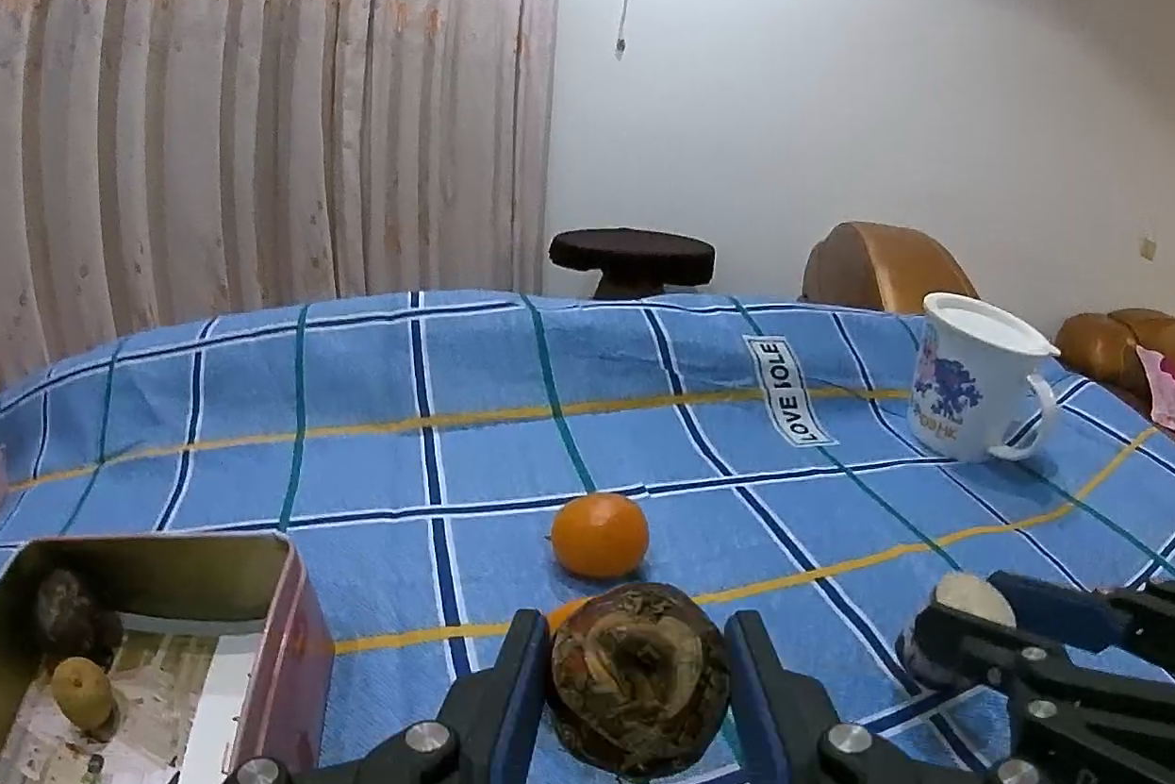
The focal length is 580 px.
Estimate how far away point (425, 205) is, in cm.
162.5
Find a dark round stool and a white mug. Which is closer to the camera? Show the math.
Dark round stool: at (634, 259), depth ≈ 193.6 cm
White mug: at (980, 357), depth ≈ 31.6 cm
Compare the depths: 31.6 < 193.6
Closer to the camera: white mug
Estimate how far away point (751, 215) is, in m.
2.329
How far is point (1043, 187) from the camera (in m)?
1.886
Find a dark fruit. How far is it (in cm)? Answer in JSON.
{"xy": [638, 676], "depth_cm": 10.4}
